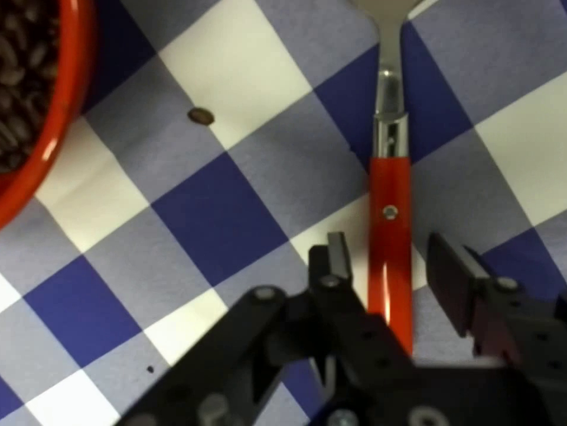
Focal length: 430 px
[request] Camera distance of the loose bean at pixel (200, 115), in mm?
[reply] 164
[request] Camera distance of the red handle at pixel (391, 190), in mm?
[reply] 152
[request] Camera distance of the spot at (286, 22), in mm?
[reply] 150
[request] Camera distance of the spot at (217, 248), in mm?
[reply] 178
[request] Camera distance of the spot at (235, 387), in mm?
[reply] 98
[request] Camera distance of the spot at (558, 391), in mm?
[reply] 75
